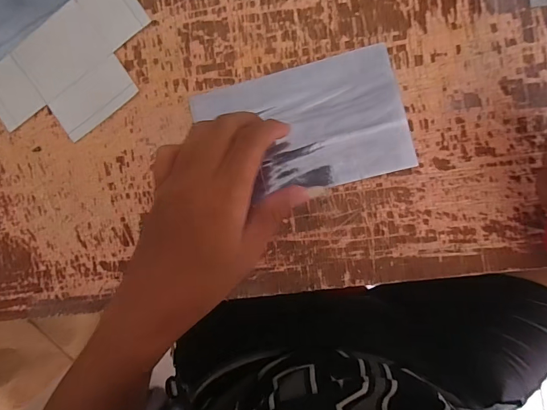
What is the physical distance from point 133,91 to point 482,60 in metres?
0.296

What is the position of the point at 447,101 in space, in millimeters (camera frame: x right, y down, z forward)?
(141, -85, 312)

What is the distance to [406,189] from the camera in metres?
0.315

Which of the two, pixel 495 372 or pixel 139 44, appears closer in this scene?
pixel 139 44

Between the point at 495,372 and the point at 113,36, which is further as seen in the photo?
the point at 495,372

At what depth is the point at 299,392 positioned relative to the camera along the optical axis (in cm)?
35.7

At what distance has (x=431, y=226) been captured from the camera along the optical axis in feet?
1.035

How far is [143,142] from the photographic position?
321 mm

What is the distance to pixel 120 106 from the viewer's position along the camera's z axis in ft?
1.050

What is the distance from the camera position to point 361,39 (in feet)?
1.026

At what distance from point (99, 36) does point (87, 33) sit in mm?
11

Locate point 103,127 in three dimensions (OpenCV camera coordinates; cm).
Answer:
(-15.6, -7.2, 32.1)

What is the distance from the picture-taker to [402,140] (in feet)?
1.014

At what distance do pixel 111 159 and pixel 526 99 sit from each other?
350mm

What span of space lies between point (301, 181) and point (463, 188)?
13.0 cm

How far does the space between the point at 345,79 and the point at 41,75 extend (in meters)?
0.274

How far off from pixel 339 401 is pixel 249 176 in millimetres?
238

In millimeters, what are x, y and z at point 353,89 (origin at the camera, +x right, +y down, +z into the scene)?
(64, -95, 303)

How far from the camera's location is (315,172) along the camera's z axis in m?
0.315

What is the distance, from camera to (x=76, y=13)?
312mm
